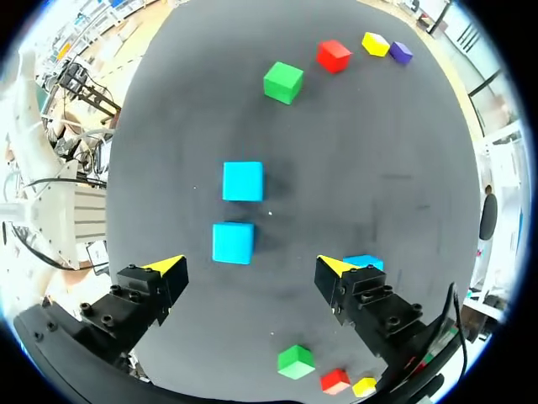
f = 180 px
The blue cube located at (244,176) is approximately 0.031 m in width.
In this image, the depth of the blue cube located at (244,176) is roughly 0.135 m.
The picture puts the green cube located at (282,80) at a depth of 0.140 m.
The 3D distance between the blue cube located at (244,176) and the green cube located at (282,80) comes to 0.100 m.
